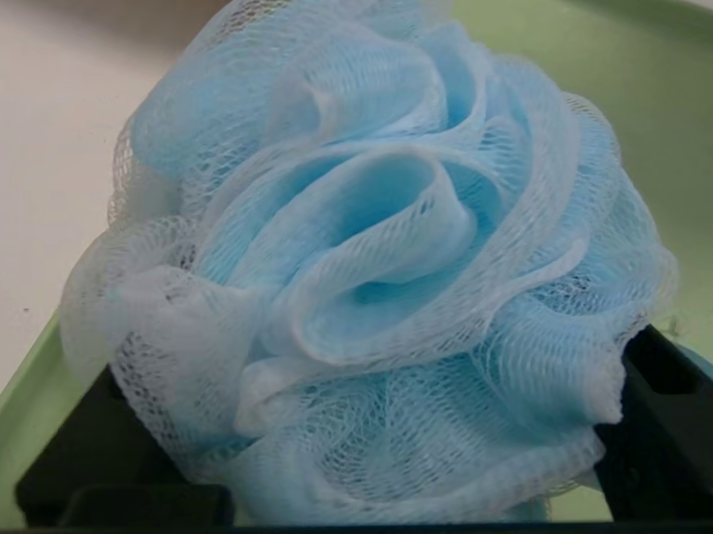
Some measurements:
Judging from the image, how far is pixel (424, 84) from the puff near (380, 282) in centimetres?
=> 3.3 centimeters
What's the difference between how far pixel (606, 113) is and how far pixel (663, 429) is from the camera in centimetres?
=> 13.0 centimeters
Which is further into the scene, pixel (424, 84) or pixel (31, 300)?
=> Pixel (31, 300)
dist pixel (518, 111) to pixel (31, 300) in centimetres?
=> 16.6 centimeters
Please compute the straight-line distance between pixel (425, 120) and pixel (606, 113). In centimetres, please.
=> 16.0 centimeters
Camera-to-puff near (380, 282) range in centimetres?
=> 7.0 centimeters
Could you estimate how far pixel (518, 111) is from the camera in centimetres?
=> 7.9 centimeters
